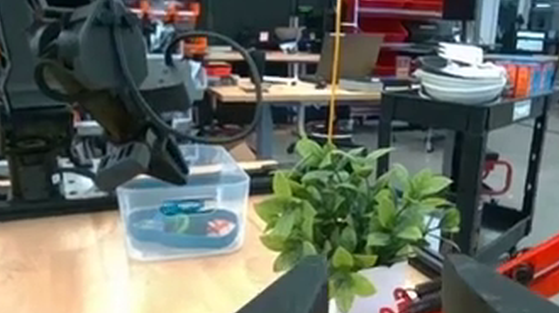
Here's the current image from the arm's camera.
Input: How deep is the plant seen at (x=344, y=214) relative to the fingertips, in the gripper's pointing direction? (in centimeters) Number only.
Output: 27.6
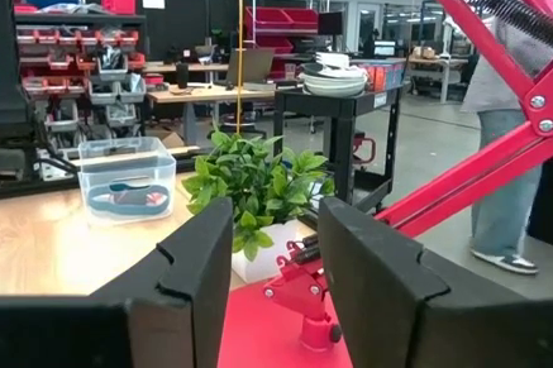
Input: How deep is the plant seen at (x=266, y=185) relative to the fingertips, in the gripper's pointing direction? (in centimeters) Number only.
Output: 26.2
